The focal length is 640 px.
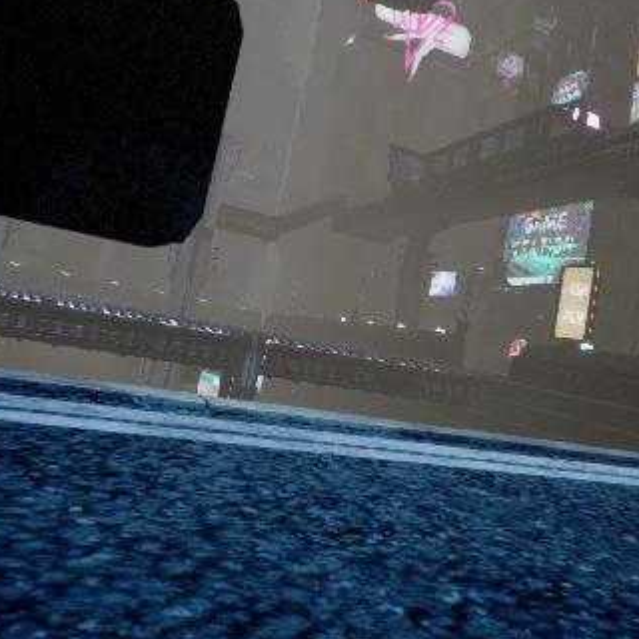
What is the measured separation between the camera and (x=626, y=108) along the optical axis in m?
44.7

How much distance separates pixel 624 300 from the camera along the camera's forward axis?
43898mm

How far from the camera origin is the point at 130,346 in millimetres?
28455

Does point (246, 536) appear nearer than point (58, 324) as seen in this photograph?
Yes

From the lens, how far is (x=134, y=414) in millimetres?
2642

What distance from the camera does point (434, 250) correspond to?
240ft

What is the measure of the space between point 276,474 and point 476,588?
2.74 ft

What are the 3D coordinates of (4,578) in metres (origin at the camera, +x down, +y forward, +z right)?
(0.37, 1.04, -0.46)

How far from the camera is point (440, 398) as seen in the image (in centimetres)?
3363

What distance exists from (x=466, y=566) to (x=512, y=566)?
0.13m

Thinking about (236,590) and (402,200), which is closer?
(236,590)

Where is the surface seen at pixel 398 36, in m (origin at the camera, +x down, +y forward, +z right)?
(-32.47, 69.71, 9.27)

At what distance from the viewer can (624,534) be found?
1974 mm

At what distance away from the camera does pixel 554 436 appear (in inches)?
1116

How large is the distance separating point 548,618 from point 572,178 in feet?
115

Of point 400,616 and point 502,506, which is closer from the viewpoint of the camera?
point 400,616

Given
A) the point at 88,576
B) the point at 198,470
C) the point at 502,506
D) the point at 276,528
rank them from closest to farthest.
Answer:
the point at 88,576, the point at 276,528, the point at 198,470, the point at 502,506

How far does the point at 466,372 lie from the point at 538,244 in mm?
17086

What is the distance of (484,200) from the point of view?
134 feet

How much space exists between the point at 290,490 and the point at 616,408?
87.0 ft

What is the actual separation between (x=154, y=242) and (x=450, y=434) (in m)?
2.47

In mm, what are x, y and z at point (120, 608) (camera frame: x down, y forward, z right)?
(408, 1002, -277)

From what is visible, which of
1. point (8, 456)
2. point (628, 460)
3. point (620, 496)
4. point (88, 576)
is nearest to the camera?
point (88, 576)
